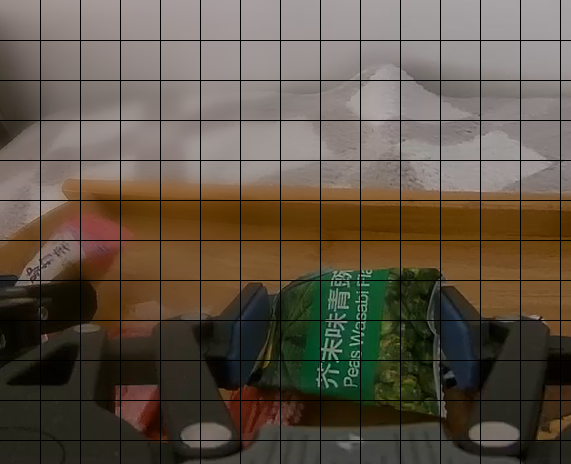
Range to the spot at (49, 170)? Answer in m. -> Roughly 0.364 m
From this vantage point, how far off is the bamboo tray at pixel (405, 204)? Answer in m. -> Roughly 0.210 m
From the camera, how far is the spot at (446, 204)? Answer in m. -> Roughly 0.204 m
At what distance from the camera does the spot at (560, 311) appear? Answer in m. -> Roughly 0.169 m
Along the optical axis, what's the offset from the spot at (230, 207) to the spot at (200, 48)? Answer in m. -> Roughly 0.184 m
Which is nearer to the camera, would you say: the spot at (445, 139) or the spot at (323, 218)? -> The spot at (323, 218)
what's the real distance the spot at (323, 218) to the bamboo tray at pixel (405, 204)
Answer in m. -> Roughly 0.038 m
